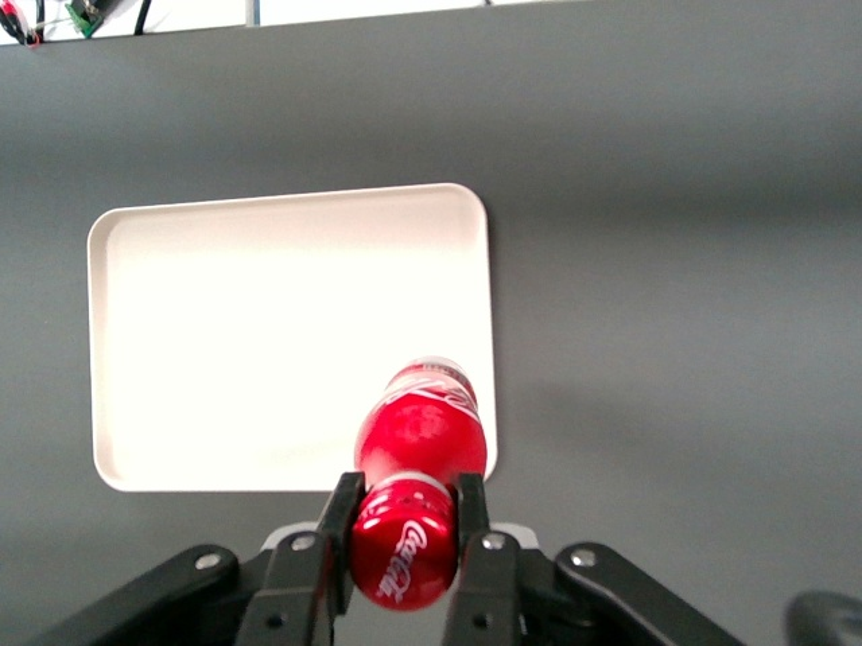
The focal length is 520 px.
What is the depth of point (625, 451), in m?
0.440
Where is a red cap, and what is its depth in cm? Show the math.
Location: (406, 537)
Edge pixels: (404, 474), (404, 610)
Span in the image = 610 − 474 = 136 px
Real span ≈ 2.9 cm
Distance from the camera = focal length × real span ÷ span in the image = 520 × 2.9 ÷ 136 = 11.1 cm
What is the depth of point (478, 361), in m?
0.452
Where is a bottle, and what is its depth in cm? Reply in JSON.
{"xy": [420, 438], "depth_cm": 15.1}
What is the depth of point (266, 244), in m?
0.474
